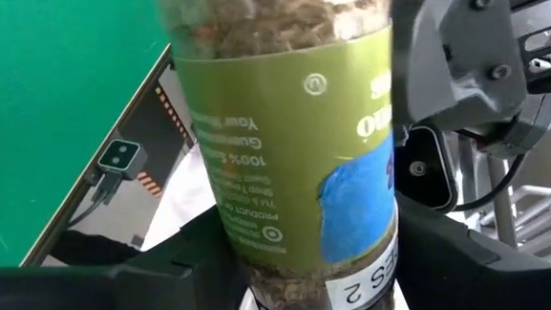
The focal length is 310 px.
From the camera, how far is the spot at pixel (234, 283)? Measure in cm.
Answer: around 8.6 cm
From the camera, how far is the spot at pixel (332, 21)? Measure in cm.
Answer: around 4.9 cm
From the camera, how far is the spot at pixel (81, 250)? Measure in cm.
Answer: around 39.8 cm
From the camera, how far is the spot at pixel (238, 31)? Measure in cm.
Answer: around 5.0 cm
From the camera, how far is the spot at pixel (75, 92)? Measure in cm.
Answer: around 36.1 cm
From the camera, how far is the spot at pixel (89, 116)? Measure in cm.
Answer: around 38.5 cm
